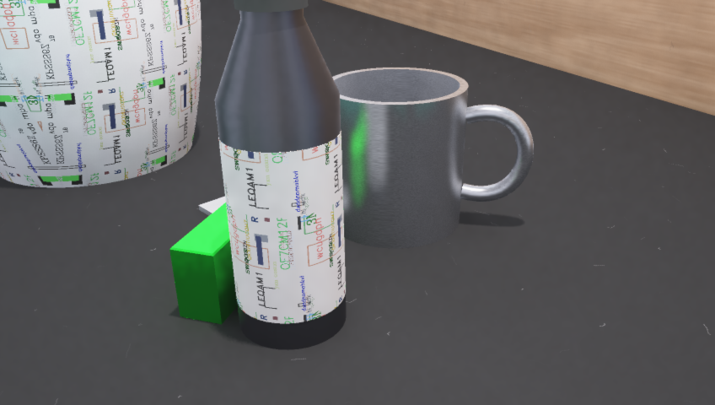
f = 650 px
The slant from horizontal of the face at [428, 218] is 89°.
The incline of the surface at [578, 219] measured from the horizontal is 0°.
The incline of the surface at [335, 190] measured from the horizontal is 90°.
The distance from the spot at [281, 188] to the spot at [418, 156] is 4.7 in.
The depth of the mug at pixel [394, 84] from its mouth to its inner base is 3.5 in.
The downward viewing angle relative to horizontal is 25°.
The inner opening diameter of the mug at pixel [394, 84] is 3.1 in.
